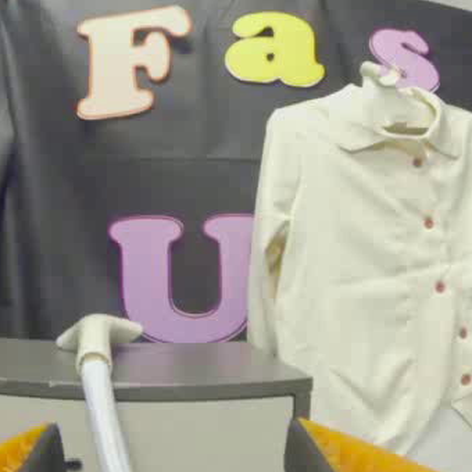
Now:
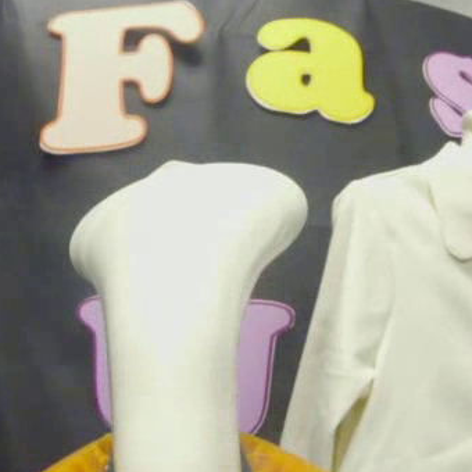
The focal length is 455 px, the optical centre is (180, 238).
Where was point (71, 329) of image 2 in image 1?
[102, 247]
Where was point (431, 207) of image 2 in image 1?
[326, 120]
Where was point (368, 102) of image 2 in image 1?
[319, 70]
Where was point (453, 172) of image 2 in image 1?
[347, 100]
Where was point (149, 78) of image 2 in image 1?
[153, 63]
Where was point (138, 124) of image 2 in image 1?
[147, 96]
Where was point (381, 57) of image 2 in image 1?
[332, 36]
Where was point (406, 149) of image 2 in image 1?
hidden
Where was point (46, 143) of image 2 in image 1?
[81, 112]
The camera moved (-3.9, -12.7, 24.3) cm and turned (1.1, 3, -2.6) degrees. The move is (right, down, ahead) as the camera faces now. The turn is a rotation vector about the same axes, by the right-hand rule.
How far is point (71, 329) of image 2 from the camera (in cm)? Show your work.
In image 1: (102, 247)
Lens distortion: too large to triangulate
Depth by eye ≈ 64.5 cm
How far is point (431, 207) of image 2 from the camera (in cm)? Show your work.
In image 1: (326, 120)
Lens distortion: too large to triangulate
Depth by eye ≈ 36.5 cm
